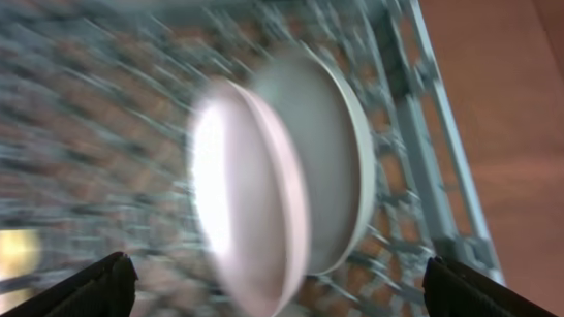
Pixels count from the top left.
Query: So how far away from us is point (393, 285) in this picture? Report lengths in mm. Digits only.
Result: 381
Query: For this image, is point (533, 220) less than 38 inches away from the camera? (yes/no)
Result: Yes
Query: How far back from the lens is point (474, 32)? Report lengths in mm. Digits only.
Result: 480
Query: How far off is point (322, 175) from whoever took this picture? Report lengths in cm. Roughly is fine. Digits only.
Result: 26
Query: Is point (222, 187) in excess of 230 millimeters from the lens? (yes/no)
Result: Yes
